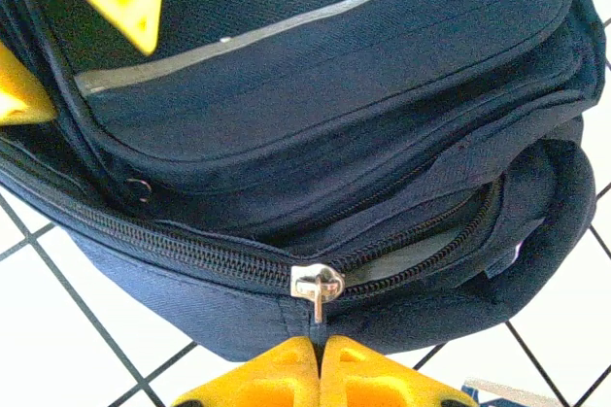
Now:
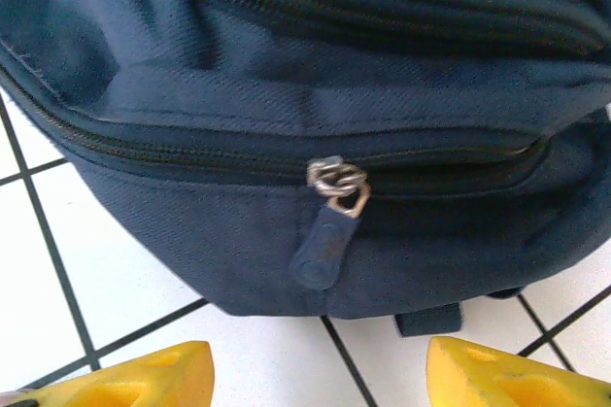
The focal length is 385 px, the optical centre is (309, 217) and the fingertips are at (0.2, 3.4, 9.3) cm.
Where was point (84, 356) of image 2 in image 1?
[137, 384]
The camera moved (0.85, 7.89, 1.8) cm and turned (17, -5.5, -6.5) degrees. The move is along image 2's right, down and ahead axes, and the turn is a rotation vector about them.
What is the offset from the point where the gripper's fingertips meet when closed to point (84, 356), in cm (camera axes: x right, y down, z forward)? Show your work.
In image 1: (137, 384)
Lens distortion: small
Without the rotation = (137, 384) rotated by (-17, 5.5, 6.5) degrees = (125, 509)
Shift in y = 509 − 356 = 153 px
Pixels from centre = 509 − 217 = 292 px
Depth = (focal length × move down − pixels from centre × move ahead) ÷ shift = (385 × 7.89 − 292 × 1.8) ÷ 153 = (3037.65 − 525.6) ÷ 153 = 2512.05 ÷ 153 = 16.4 cm
Right of the camera = (x − centre x) × depth ÷ focal length = (84 − 309) × 16.4 ÷ 385 = -9.6 cm
Down from the camera = (y − centre y) × depth ÷ focal length = (356 − 217) × 16.4 ÷ 385 = 5.9 cm
From the fingertips = (right, down, depth) − fingertips = (-9.6, 5.9, 16.4) − (0.2, 3.4, 9.3) = (-9.8, 2.5, 7.1) cm
Is that point where the fingertips would close? no
